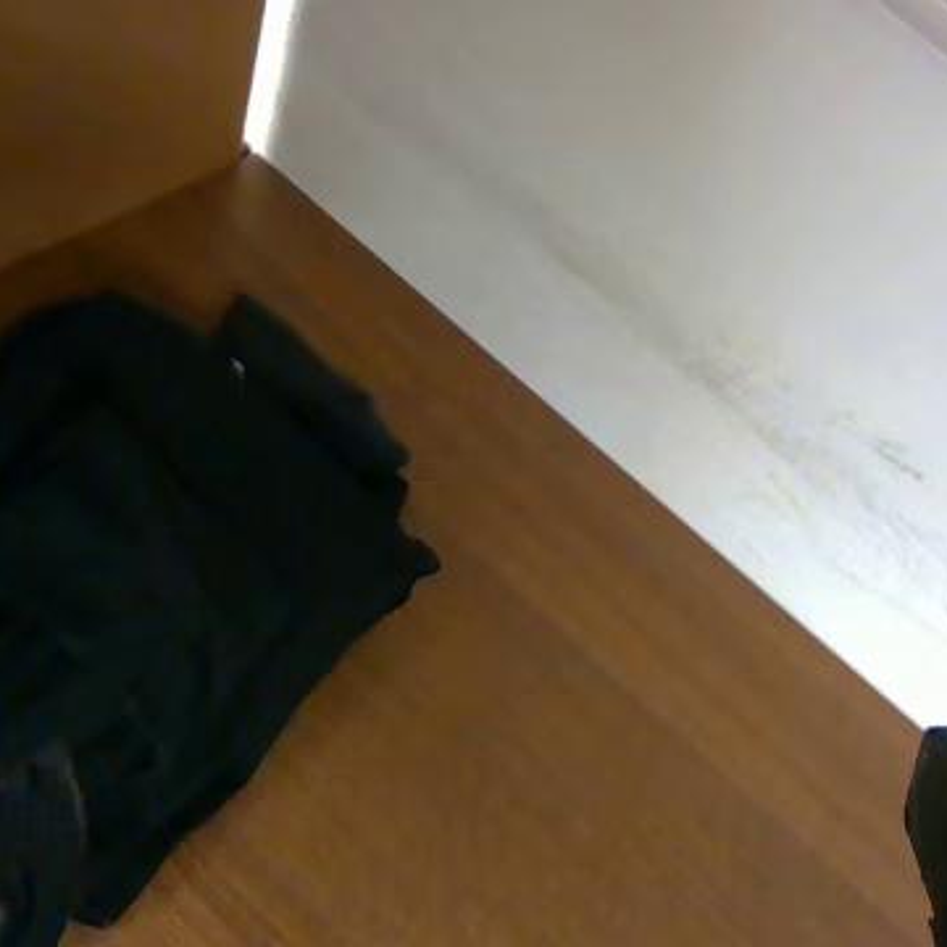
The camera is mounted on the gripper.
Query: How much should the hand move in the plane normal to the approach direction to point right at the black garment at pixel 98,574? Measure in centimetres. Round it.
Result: 20 to the left and 16 down
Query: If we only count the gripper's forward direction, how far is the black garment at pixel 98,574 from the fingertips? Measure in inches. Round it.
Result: 11
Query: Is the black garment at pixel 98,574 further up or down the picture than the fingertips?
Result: up
